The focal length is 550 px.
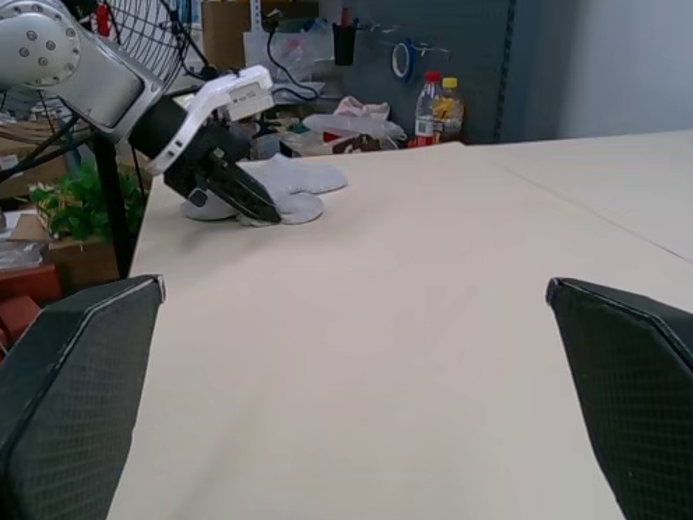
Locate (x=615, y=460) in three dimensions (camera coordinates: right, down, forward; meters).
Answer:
(0.041, 0.030, 0.083)

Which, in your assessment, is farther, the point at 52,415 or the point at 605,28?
the point at 605,28

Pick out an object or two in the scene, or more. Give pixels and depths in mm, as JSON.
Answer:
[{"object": "socks", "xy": [298, 179], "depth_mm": 576}]

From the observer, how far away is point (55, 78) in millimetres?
358

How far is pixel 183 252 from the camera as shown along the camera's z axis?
43.8 centimetres

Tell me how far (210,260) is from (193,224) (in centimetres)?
8.4

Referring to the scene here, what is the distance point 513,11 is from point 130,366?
104.3cm

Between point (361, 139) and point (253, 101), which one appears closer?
point (253, 101)

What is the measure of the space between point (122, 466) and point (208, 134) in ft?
1.159

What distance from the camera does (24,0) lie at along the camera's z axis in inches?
13.17

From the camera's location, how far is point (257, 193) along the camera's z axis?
44.8cm

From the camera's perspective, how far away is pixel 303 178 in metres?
0.577

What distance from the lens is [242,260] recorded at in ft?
1.378

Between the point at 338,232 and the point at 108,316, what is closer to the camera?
the point at 108,316

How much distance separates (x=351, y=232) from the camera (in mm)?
462

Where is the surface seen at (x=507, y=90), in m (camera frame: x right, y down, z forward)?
(0.300, -0.316, 1.023)

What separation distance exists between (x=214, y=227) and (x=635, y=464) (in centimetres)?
43.9

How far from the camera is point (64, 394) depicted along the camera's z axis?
0.206 ft
